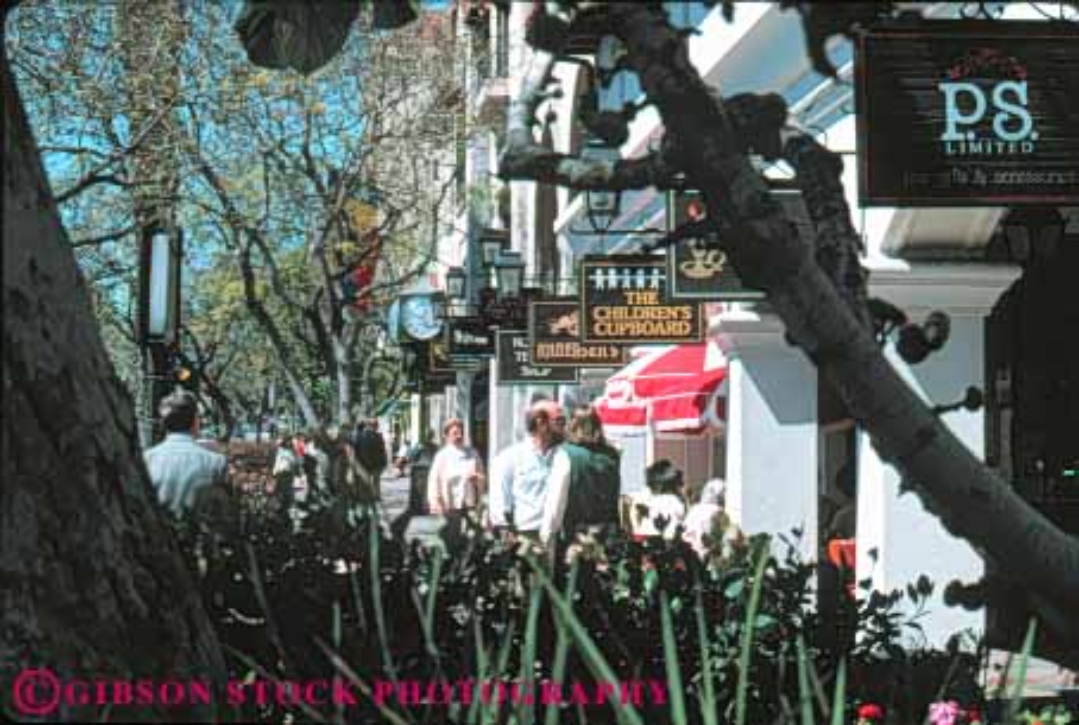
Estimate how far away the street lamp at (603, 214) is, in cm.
1123.4
